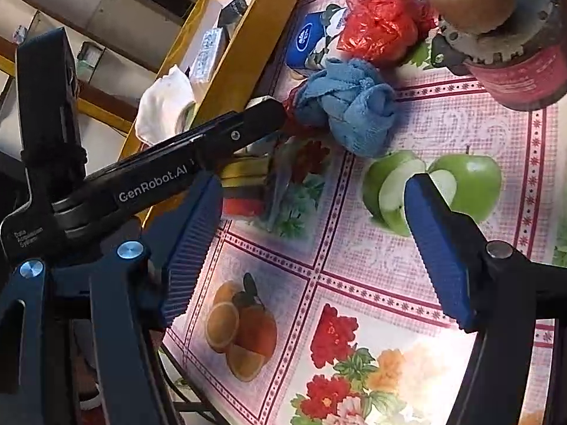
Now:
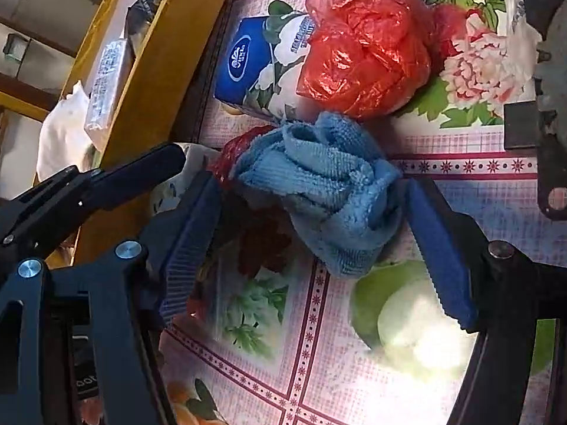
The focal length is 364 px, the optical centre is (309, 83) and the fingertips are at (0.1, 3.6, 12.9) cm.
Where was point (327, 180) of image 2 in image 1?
[346, 83]
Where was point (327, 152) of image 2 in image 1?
[348, 68]
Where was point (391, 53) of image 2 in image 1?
[391, 23]
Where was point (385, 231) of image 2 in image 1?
[383, 119]
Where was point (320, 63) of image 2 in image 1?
[350, 30]
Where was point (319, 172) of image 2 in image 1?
[343, 80]
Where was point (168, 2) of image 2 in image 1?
[255, 3]
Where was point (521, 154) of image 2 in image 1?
[467, 79]
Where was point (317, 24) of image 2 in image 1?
[351, 10]
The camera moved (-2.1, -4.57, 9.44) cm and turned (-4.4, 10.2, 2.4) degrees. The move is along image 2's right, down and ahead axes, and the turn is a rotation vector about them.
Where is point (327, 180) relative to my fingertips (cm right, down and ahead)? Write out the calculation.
Same point in image 1: (346, 83)
Lens distortion: small
Corrected for the turn = (346, 83) rotated by (4.4, -10.2, -2.4) degrees = (280, 55)
Parallax in y = 55 - 180 = -125 px
Pixels from centre = 55 - 83 = -28 px
Depth = (focal length × move down - pixels from centre × move ahead) / parallax = (364 × (-4.57) - (-28) × 9.44) / (-125) = (-1663.48 - (-264.32)) / (-125) = -1399.16 / (-125) = 11.2 cm
Right of the camera = (x - centre x) × depth / focal length = (327 - 309) × 11.2 / 364 = 0.6 cm
Down from the camera = (y - centre y) × depth / focal length = (180 - 83) × 11.2 / 364 = 3.0 cm
From the fingertips = (right, down, depth) - fingertips = (0.6, 3.0, 11.2) - (0.1, 3.6, 12.9) = (0.5, -0.6, -1.7) cm
Between the fingers? maybe
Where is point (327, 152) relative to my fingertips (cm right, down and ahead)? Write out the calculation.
Same point in image 1: (348, 68)
Lens distortion: small
Corrected for the turn = (348, 68) rotated by (4.4, -10.2, -2.4) degrees = (282, 40)
Parallax in y = 40 - 152 = -112 px
Pixels from centre = 40 - 83 = -43 px
Depth = (focal length × move down - pixels from centre × move ahead) / parallax = (364 × (-4.57) - (-43) × 9.44) / (-112) = (-1663.48 - (-405.92)) / (-112) = -1257.56 / (-112) = 11.2 cm
Right of the camera = (x - centre x) × depth / focal length = (327 - 309) × 11.2 / 364 = 0.6 cm
Down from the camera = (y - centre y) × depth / focal length = (152 - 83) × 11.2 / 364 = 2.1 cm
From the fingertips = (right, down, depth) - fingertips = (0.6, 2.1, 11.2) - (0.1, 3.6, 12.9) = (0.5, -1.5, -1.7) cm
Between the fingers? no
